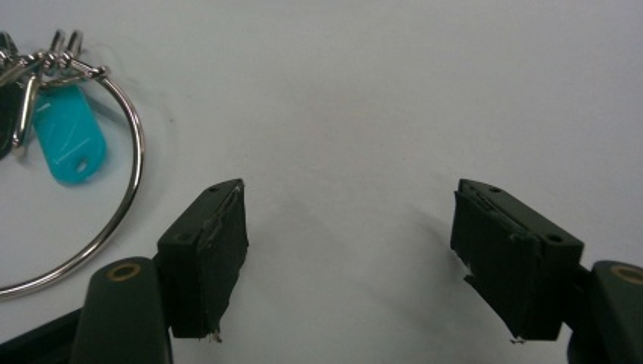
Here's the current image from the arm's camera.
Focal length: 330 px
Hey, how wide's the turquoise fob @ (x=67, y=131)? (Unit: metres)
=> 0.020 m
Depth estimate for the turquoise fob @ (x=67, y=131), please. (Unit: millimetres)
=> 119 mm
